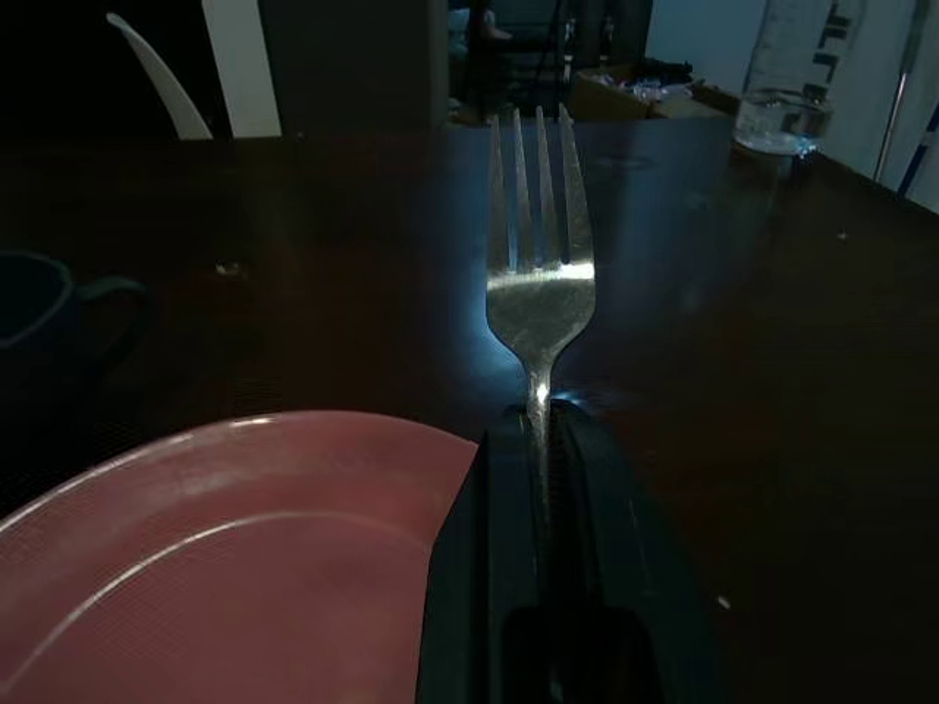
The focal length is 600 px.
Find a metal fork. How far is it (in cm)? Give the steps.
Pixel: (539, 297)
Endpoints: (488, 309), (595, 305)
Span in the image = √((595 − 488)² + (309 − 305)²) = 107 px
Real span ≈ 2.2 cm
Distance from the camera = focal length × real span ÷ span in the image = 600 × 2.2 ÷ 107 = 12.3 cm
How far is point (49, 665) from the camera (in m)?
0.16
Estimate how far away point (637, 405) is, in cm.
26.0
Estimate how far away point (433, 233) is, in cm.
41.7
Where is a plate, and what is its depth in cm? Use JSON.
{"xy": [239, 561], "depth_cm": 19.1}
